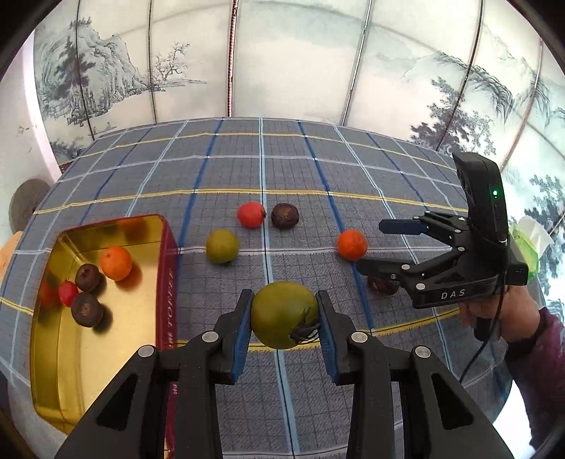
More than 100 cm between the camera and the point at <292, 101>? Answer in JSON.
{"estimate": false}
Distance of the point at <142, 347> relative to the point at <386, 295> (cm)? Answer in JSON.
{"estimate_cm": 24.4}
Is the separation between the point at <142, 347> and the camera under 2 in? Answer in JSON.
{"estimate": false}
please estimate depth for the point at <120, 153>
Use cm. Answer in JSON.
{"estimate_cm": 37.8}
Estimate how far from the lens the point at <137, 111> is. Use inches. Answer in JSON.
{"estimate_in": 32.3}
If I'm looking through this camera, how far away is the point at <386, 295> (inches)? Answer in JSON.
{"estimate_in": 9.1}
